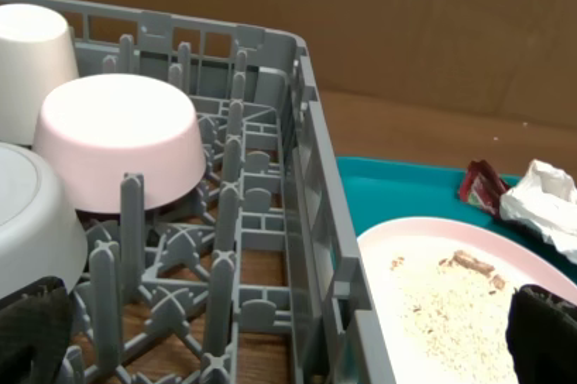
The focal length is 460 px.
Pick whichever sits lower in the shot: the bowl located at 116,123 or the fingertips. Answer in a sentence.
The fingertips are lower in the shot.
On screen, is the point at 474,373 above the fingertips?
No.
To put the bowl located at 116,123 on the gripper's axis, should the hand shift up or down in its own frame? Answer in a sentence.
To aim directly at the bowl located at 116,123, the end effector must shift, in its own frame, down.
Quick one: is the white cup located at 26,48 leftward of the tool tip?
yes
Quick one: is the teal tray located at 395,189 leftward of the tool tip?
no
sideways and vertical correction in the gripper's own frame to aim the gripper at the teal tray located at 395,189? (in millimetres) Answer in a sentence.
In gripper coordinates, pointing the fingers straight at the teal tray located at 395,189 calls for a shift of 100 millimetres to the right and 164 millimetres down.
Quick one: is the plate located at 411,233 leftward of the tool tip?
no
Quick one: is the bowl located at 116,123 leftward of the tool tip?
yes
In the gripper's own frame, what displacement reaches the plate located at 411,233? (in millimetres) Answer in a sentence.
The fingertips will meet the plate located at 411,233 after a gripper-frame move of 92 millimetres to the right, 146 millimetres down and 214 millimetres forward.
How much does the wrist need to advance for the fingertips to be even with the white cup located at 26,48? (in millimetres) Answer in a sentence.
The gripper's remaining advance to be level with the white cup located at 26,48 is 236 millimetres.
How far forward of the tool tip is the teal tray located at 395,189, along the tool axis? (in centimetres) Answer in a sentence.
In the pointing direction, the distance still to close between the jaws and the teal tray located at 395,189 is 30.6 centimetres.
